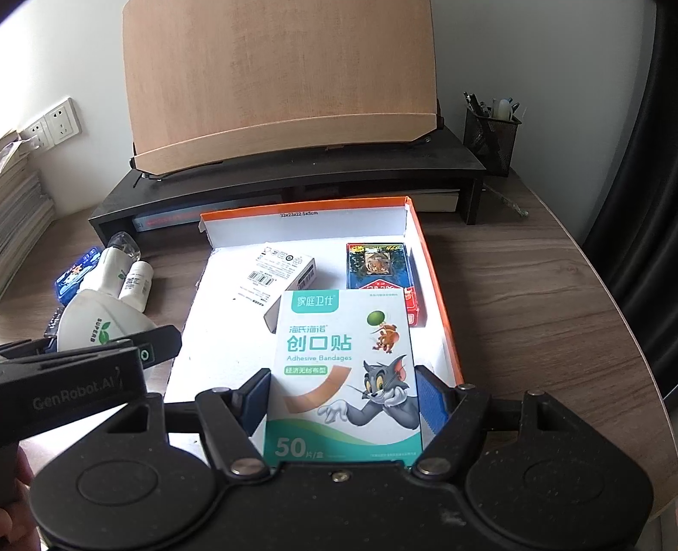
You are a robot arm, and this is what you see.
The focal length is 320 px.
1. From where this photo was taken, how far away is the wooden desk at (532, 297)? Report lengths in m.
0.279m
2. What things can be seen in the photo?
A box of bandages held in a gripper, two other small boxes in an open tray, some bottles, a black riser, a pen holder and a wall socket on or around a wooden desk.
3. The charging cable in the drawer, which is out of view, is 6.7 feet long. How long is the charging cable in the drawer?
The charging cable is 6.7 feet long.
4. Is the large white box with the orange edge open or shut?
Open
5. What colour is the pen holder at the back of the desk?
Black
